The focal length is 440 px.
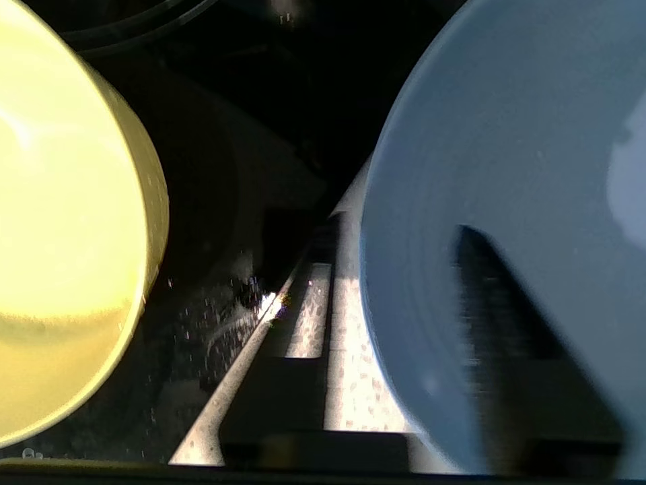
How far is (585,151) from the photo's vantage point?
0.159 m

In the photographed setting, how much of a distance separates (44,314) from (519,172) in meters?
0.179

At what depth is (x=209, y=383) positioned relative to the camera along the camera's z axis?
0.579ft

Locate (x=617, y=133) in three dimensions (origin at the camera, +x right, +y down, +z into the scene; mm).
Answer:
(112, -41, 157)

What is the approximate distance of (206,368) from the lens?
0.575ft

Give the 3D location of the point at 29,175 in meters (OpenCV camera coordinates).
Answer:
(-0.102, -0.023, 0.160)

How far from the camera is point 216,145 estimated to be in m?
0.160

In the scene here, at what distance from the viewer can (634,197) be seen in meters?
0.164

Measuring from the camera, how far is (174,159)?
0.525 ft

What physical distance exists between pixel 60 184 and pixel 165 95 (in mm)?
48

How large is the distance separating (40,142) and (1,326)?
0.215ft

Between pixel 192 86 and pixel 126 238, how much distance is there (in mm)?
58

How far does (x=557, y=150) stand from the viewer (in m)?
0.157

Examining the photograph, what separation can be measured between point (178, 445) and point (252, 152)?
121 mm

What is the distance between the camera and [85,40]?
0.156m

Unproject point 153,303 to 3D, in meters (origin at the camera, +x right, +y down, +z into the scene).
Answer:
(-0.063, 0.023, 0.169)

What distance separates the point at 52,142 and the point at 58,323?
6.4 centimetres

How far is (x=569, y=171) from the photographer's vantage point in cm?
16.0
